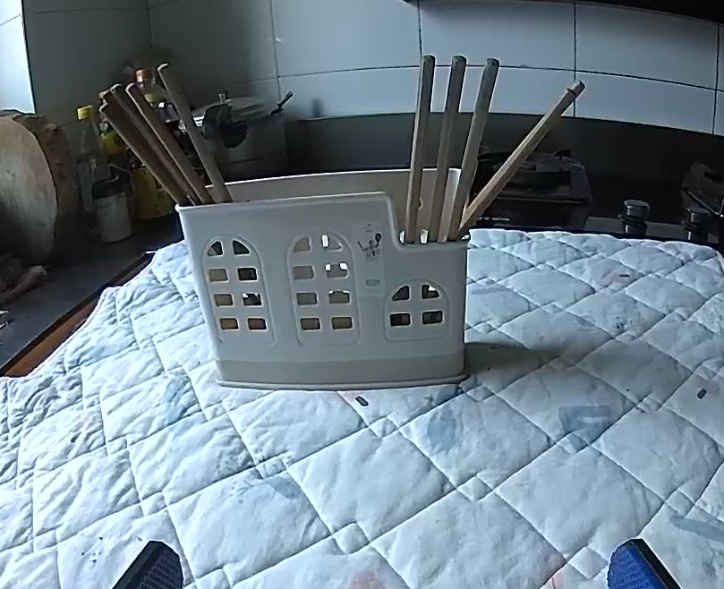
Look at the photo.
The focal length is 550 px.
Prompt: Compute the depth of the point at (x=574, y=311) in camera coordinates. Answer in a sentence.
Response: Looking through the camera, the point at (x=574, y=311) is about 0.484 m away.

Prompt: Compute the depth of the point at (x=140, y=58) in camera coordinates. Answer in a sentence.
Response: Looking through the camera, the point at (x=140, y=58) is about 1.151 m away.

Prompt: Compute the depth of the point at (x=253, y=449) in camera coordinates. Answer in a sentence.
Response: Looking through the camera, the point at (x=253, y=449) is about 0.342 m away.

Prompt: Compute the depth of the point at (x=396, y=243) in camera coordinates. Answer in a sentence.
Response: Looking through the camera, the point at (x=396, y=243) is about 0.352 m away.

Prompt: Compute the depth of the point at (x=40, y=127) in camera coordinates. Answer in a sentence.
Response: Looking through the camera, the point at (x=40, y=127) is about 0.744 m away.

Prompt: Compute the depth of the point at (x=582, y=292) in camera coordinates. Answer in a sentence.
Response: Looking through the camera, the point at (x=582, y=292) is about 0.518 m away.

